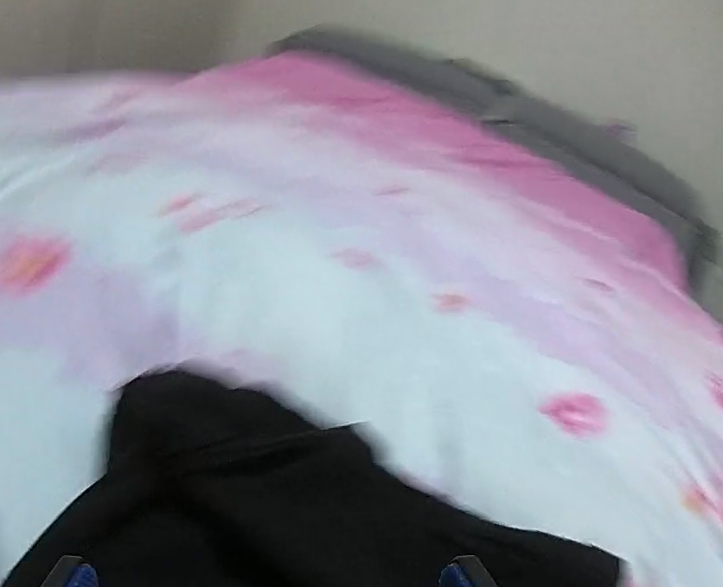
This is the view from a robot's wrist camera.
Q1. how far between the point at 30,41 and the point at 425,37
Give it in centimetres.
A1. 157.8 centimetres

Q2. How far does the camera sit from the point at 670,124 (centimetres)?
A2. 196.6 centimetres

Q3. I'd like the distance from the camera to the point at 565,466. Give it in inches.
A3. 15.3 inches

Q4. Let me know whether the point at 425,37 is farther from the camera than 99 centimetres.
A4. yes

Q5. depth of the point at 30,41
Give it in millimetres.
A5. 1390 millimetres

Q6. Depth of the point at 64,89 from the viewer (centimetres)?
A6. 95.1 centimetres

